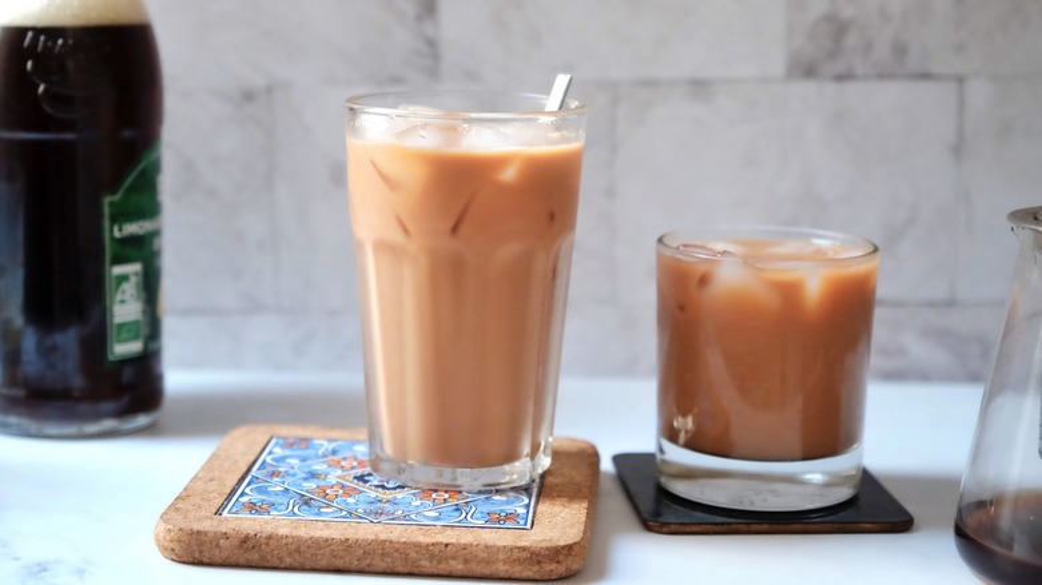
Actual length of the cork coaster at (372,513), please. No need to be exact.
about 15 centimeters

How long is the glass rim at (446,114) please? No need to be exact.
about 9 centimeters

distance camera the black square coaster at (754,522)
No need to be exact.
about 69 centimeters

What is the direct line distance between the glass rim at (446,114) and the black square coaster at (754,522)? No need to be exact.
about 18 centimeters

